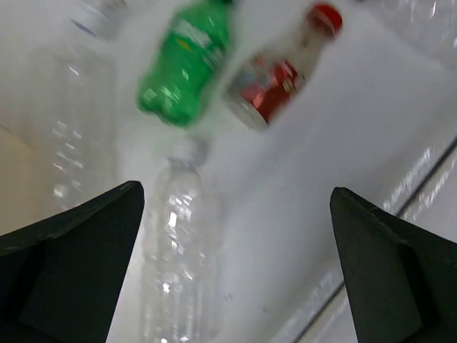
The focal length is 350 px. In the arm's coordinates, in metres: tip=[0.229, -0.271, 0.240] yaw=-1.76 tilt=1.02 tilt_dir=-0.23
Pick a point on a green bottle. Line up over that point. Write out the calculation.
Green bottle: at (195, 46)
Going straight down, the gripper lands at: (231, 196)
Error right in the picture ≈ -0.037 m
Error up in the picture ≈ 0.140 m
Picture right, in the arm's axes = (cos(yaw), sin(yaw)) = (cos(-1.76), sin(-1.76)) = (-0.188, -0.982)
Picture up, in the arm's axes = (-sin(yaw), cos(yaw)) = (0.982, -0.188)
Move = error right × picture right + error up × picture up = -0.037 × (-0.188, -0.982) + 0.140 × (0.982, -0.188) = (0.144, 0.010) m
New position = tip + move = (0.229, -0.271) + (0.144, 0.010) = (0.373, -0.261) m
Distance to move = √(0.144² + 0.010²) = 0.144 m
Already lined up (within 0.02 m)? 0.144 ≥ 0.02, so no
